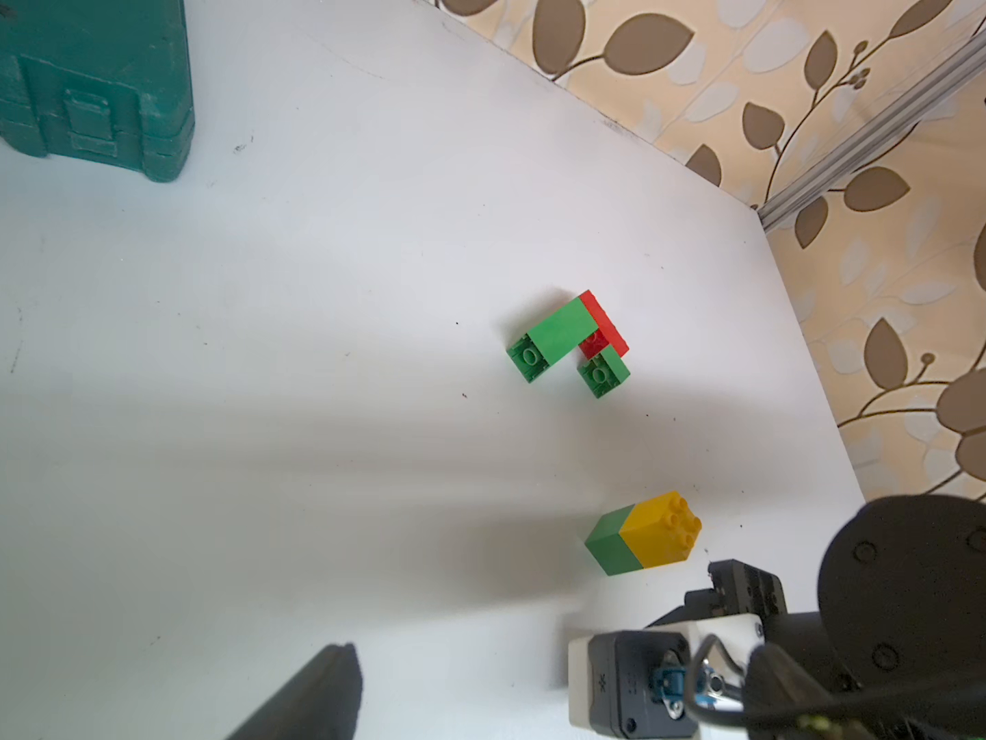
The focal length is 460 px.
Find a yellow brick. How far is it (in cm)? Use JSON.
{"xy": [661, 528], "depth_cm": 29.6}
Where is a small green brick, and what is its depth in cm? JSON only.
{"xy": [602, 372], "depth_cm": 39.3}
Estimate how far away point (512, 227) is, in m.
0.424
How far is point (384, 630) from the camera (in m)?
0.244
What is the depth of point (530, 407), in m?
0.358
